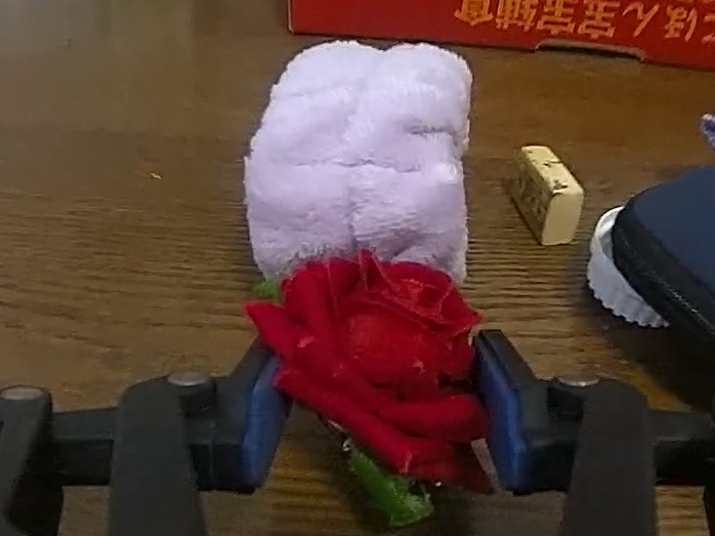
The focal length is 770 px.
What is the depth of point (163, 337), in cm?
20.5
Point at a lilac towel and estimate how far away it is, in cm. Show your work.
Pixel: (358, 148)
Opposite edges: (247, 158), (461, 163)
Apparent span = √((461 - 247)² + (163 - 158)²) = 214 px
Real span ≈ 5.3 cm
Distance from the camera = focal length × real span / apparent span = 770 × 5.3 / 214 = 19.1 cm
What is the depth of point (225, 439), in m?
0.095
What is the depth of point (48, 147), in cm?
29.1
